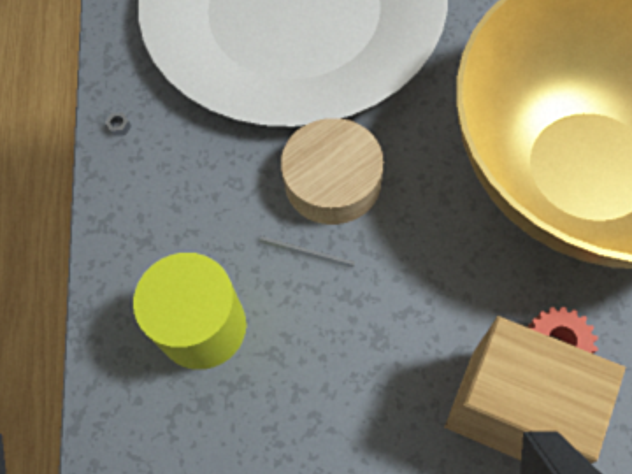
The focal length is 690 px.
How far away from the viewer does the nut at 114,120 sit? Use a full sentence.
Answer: In camera coordinates, the nut at 114,120 has a depth of 17.5 in.
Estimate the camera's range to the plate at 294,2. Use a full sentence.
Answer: The plate at 294,2 has a depth from the camera of 18.8 in.
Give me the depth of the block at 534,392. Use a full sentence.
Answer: The range from the camera to the block at 534,392 is 11.8 in.
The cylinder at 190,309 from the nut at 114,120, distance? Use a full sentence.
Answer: The 3D distance between the cylinder at 190,309 and the nut at 114,120 comes to 6.4 in.
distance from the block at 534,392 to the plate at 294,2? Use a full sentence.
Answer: The Euclidean distance from the block at 534,392 to the plate at 294,2 measures 12.1 in.
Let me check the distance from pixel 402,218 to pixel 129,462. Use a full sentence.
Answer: A string stretched from pixel 402,218 to pixel 129,462 would measure 8.2 in.
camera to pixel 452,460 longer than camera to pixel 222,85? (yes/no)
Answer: No.
